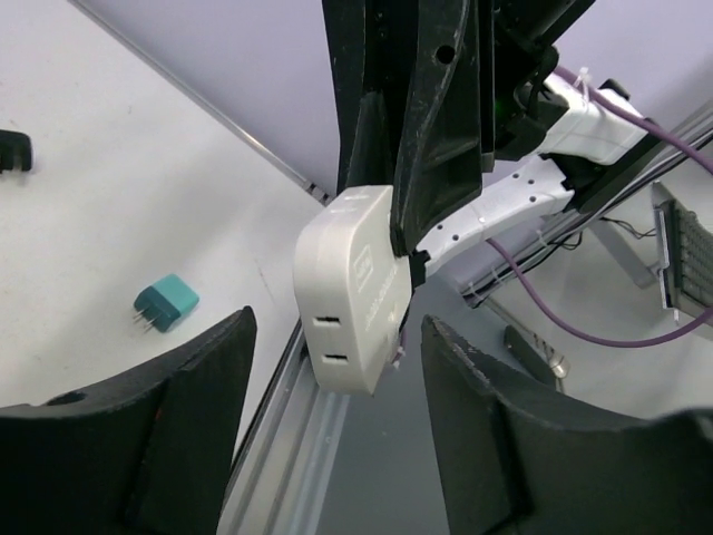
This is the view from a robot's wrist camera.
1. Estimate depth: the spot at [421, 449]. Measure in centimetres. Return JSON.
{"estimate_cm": 55}
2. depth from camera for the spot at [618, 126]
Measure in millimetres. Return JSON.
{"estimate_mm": 412}
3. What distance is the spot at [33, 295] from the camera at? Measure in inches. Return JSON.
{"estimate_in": 14}
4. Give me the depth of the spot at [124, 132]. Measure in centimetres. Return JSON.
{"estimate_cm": 54}
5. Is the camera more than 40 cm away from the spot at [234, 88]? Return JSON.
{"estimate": true}
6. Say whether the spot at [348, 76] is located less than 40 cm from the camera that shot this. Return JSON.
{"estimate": true}
